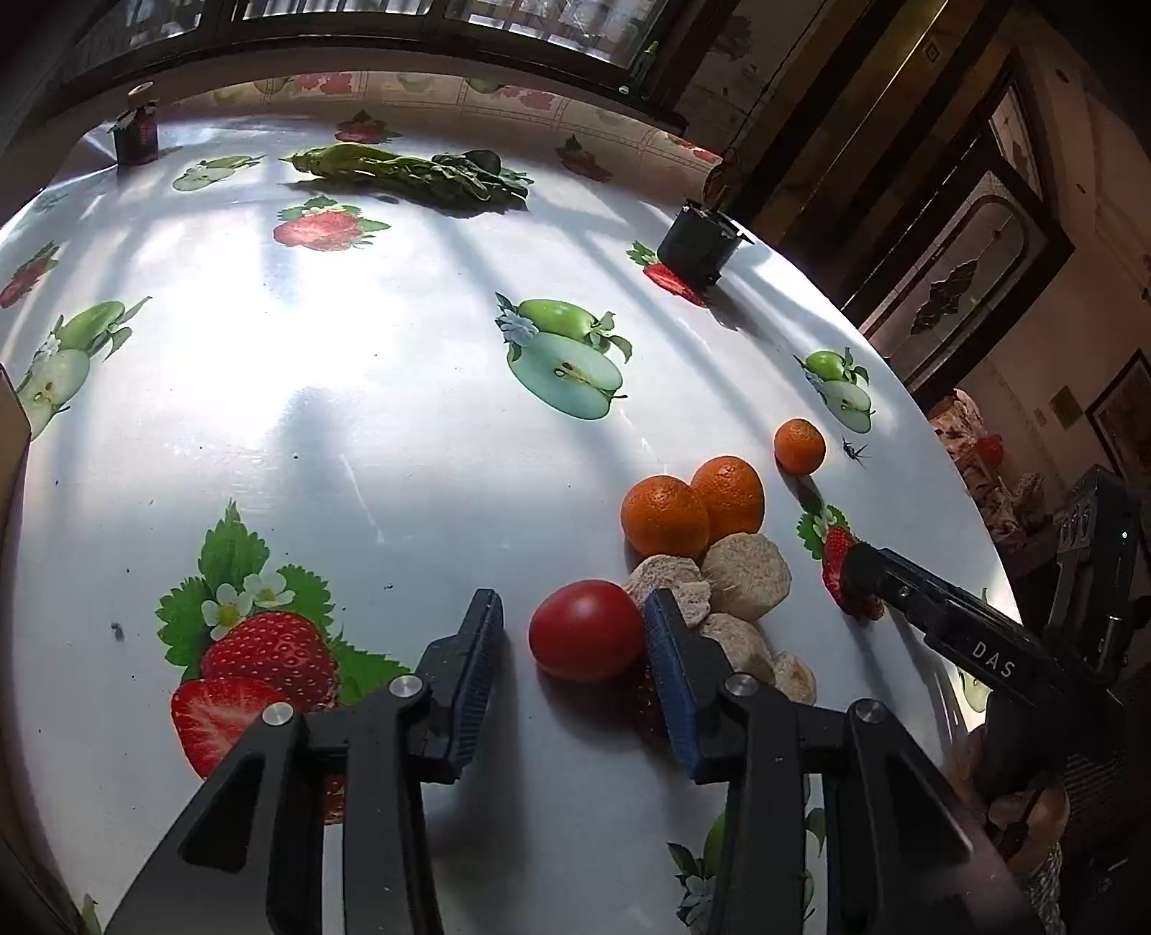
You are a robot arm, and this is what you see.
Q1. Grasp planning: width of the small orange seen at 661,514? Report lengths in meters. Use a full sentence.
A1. The width across the small orange seen at 661,514 works out to 0.030 m.

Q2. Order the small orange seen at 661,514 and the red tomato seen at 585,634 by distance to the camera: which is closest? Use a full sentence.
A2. From the camera's viewpoint, the closer of the small orange seen at 661,514 and the red tomato seen at 585,634 is the red tomato.

